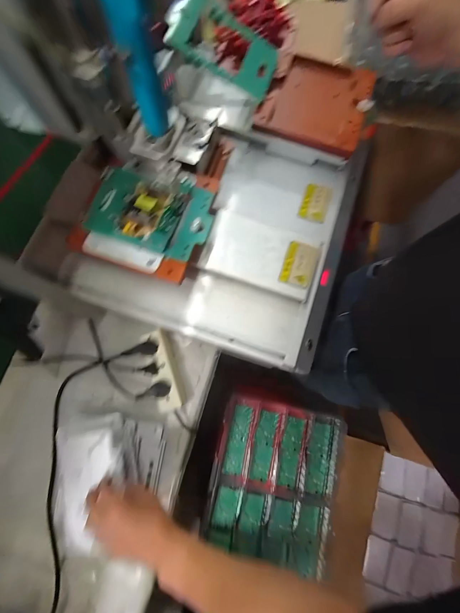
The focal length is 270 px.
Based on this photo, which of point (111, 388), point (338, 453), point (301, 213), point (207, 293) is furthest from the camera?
point (338, 453)

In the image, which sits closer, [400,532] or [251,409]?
[251,409]

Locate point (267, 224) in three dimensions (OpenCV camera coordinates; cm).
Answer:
(7.1, -15.4, 50.0)

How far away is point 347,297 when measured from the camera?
624 mm

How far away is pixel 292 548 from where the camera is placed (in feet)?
2.569

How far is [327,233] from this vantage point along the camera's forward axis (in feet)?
1.641

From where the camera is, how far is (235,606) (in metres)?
0.281

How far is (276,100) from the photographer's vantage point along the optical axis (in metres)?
0.513

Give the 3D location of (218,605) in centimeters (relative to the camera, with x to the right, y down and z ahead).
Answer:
(-1.3, 31.9, 28.5)

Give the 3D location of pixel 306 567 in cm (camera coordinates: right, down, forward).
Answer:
(21.8, 74.7, 76.4)

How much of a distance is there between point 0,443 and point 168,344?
389 mm

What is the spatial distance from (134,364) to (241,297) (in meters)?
0.261

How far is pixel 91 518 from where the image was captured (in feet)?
1.293

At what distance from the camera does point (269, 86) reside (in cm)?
51.5

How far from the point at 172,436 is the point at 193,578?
0.886ft

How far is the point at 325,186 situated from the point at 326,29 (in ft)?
1.646

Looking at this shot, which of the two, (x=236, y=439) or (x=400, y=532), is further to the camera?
(x=400, y=532)

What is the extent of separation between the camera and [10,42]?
0.718 feet

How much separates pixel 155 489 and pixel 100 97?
62.3cm

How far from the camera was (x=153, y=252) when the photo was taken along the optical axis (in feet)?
1.404

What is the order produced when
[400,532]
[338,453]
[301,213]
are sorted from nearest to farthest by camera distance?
1. [301,213]
2. [338,453]
3. [400,532]

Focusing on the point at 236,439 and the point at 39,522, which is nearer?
the point at 39,522

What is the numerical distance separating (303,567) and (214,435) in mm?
430
